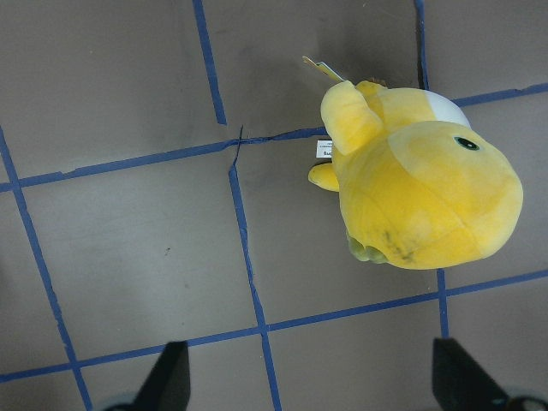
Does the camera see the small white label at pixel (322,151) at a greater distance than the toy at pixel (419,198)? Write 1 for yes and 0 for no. 1
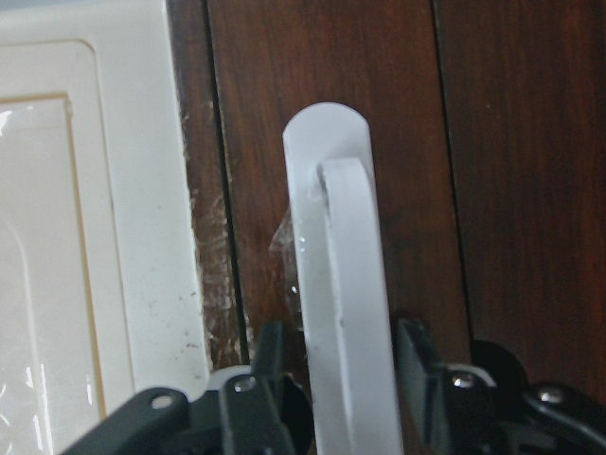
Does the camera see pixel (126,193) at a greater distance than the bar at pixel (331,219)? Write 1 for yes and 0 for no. 1
